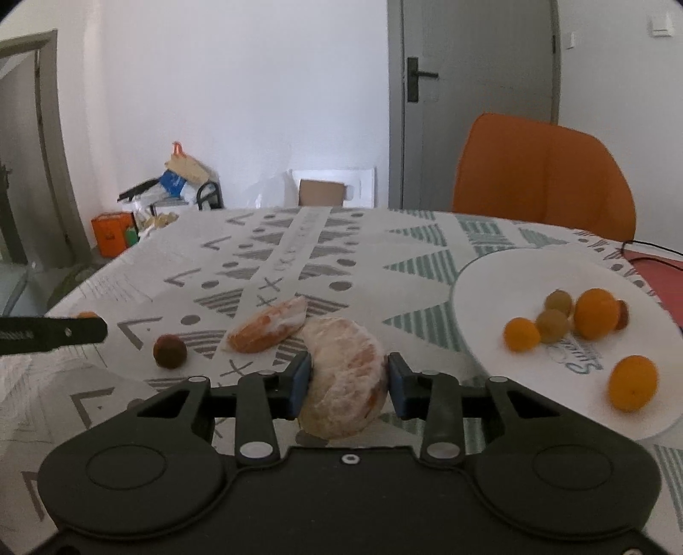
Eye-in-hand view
**Question:** How wide does the peeled citrus segment near [269, 328] measure? A rough figure will do. Answer in a sentence.
**Answer:** The real width of the peeled citrus segment near [269, 328] is roughly 29 millimetres.

**Question:** The peeled citrus segment near [269, 328] — depth? A rough figure will do. Answer in a sentence.
**Answer:** The estimated depth of the peeled citrus segment near [269, 328] from the camera is 225 millimetres.

**Question:** I need to know which is nearer the camera, the orange chair near [542, 174] or the small dark brown fruit near [169, 351]. Answer in a sentence.
**Answer:** Comparing the orange chair near [542, 174] with the small dark brown fruit near [169, 351], the nearer to the camera is the small dark brown fruit.

